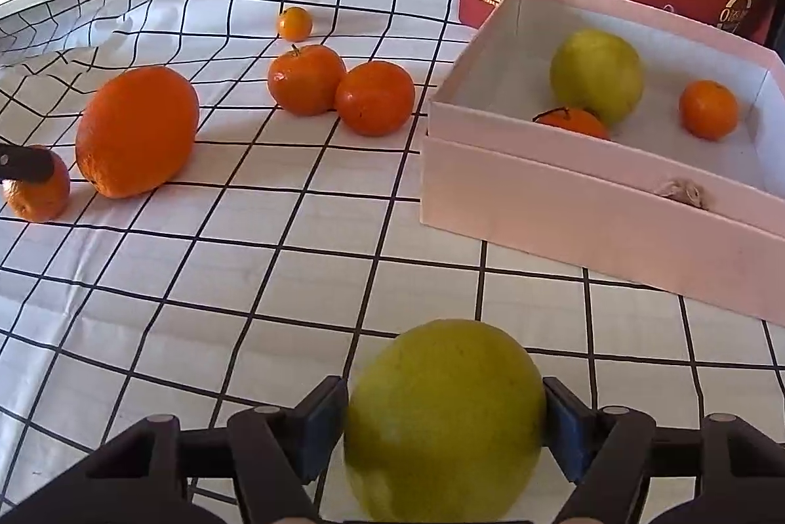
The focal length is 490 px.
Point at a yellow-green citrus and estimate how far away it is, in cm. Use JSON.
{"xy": [446, 420], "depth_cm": 10.4}
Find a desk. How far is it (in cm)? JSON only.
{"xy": [203, 288], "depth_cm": 20.6}
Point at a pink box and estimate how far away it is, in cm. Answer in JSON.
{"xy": [629, 229], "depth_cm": 19.1}
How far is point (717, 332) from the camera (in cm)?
19.5
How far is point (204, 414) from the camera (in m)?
0.168
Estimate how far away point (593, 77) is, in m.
0.252
